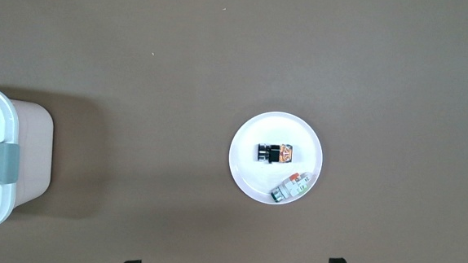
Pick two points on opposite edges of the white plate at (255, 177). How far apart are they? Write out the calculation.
Real size: about 18.4 cm
Edge pixels: (243, 190), (308, 125)
Apparent size = sqrt((308 - 243)^2 + (190 - 125)^2) = 92 px
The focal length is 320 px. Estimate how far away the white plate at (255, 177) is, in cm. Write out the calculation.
Depth = focal length * real size / apparent size = 320 * 18.4 / 92 = 64.0 cm
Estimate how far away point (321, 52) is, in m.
0.621
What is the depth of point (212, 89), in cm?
63.4
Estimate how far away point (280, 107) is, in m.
0.634
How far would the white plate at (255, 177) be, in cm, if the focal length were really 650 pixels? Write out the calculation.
Depth = focal length * real size / apparent size = 650 * 18.4 / 92 = 130.0 cm
